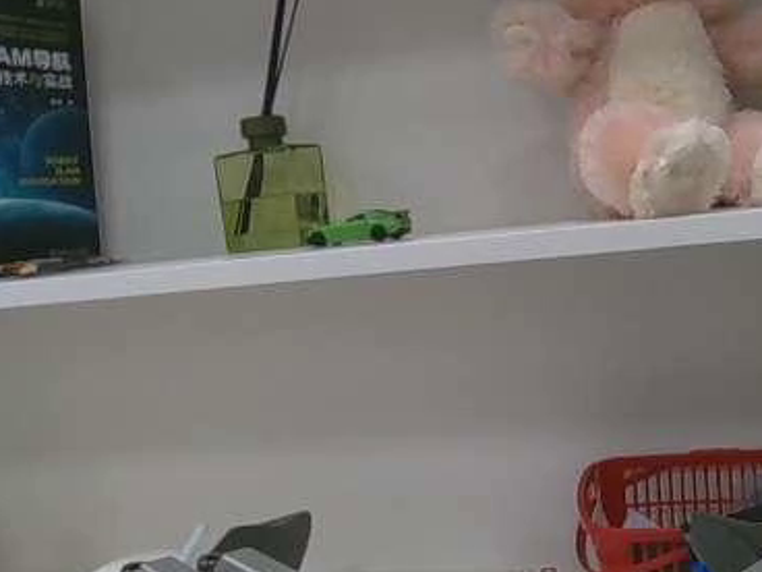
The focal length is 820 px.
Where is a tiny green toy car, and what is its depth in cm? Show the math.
Location: (377, 224)
Edges: (310, 231), (411, 222)
Size in pixels = √((411 − 310)² + (231 − 222)²) = 101 px
Real size ≈ 3.1 cm
Depth = focal length × real size ÷ size in pixels = 820 × 3.1 ÷ 101 = 25.2 cm
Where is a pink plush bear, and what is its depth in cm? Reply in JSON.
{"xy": [645, 34], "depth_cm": 23.4}
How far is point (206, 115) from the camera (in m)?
0.307
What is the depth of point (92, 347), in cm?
33.5
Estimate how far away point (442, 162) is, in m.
0.296
